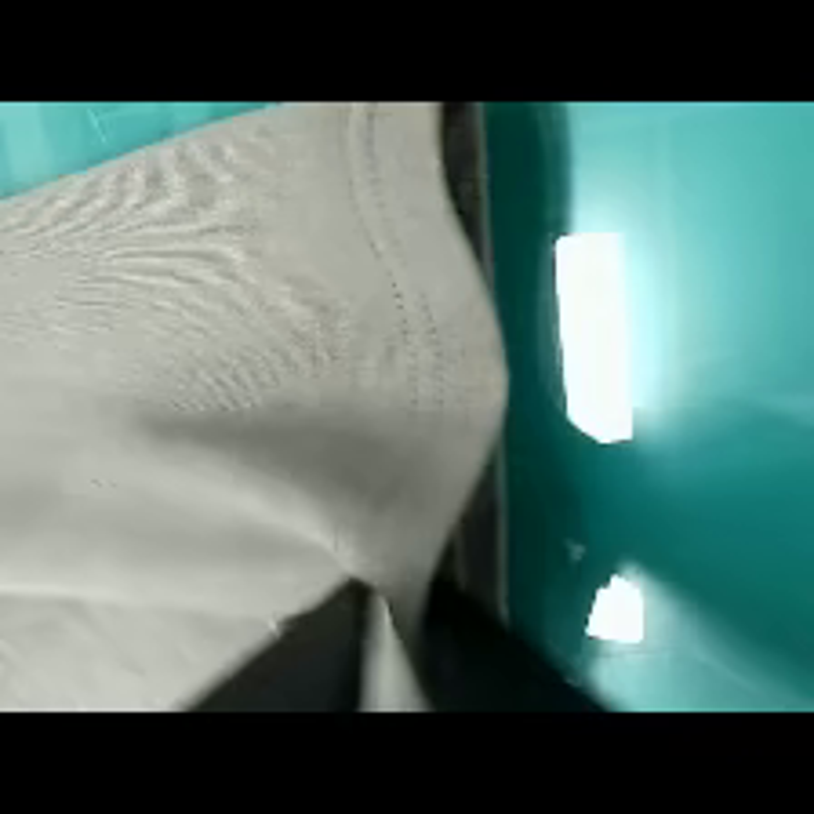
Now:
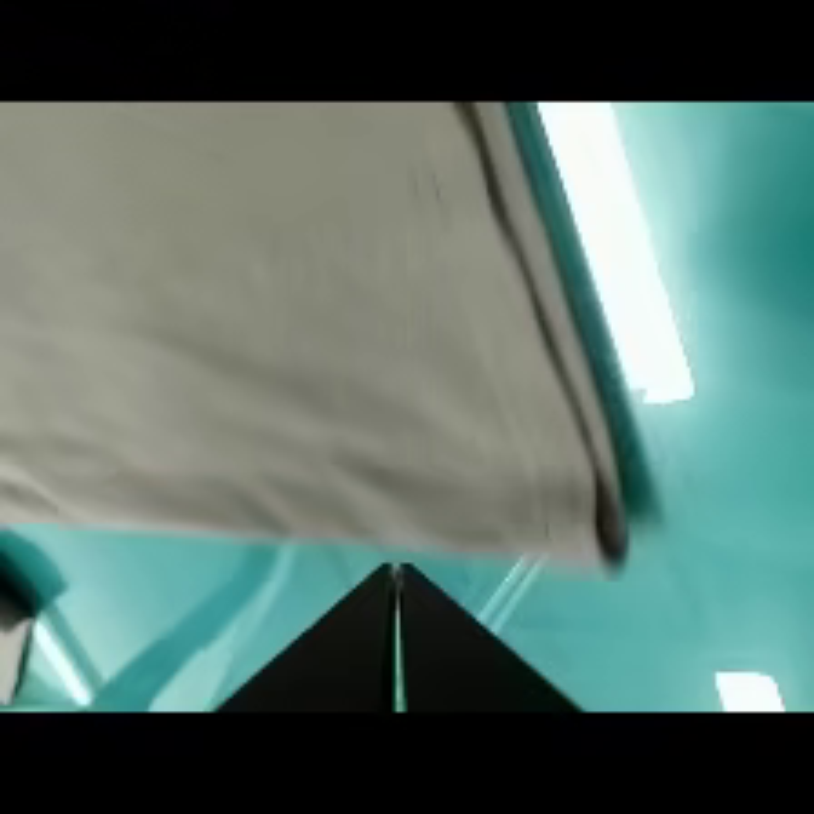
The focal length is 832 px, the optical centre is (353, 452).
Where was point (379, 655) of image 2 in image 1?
on the gripper
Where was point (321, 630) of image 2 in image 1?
on the gripper
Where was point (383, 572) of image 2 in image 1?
on the gripper
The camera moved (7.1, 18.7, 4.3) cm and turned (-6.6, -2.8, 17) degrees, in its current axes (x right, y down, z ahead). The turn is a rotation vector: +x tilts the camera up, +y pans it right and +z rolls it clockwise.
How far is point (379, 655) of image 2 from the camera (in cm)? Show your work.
Match in image 1: it moves with the camera, so can't triangulate
Depth: about 13.4 cm
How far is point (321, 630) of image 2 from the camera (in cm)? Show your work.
Match in image 1: it moves with the camera, so can't triangulate
Depth: about 13.3 cm
